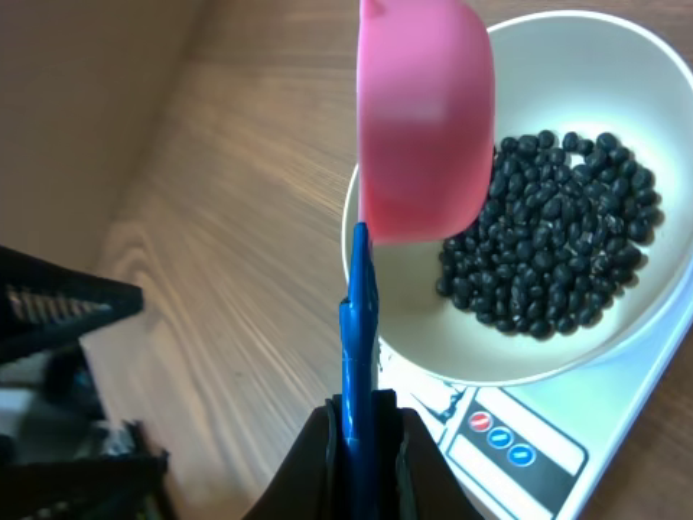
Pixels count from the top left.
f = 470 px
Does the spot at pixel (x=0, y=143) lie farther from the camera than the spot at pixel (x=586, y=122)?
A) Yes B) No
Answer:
A) Yes
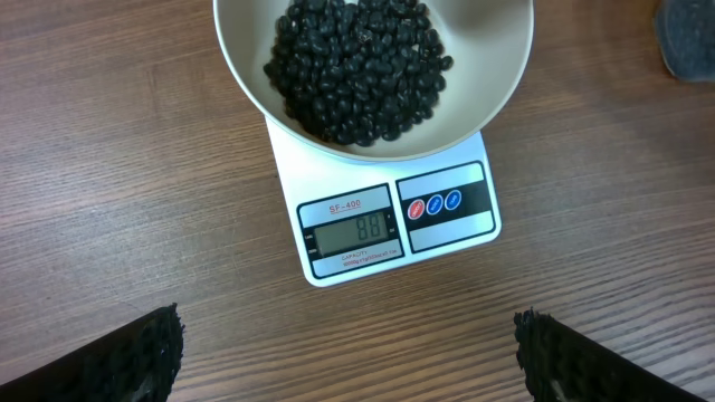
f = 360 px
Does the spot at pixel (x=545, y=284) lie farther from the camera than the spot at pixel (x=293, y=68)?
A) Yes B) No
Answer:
A) Yes
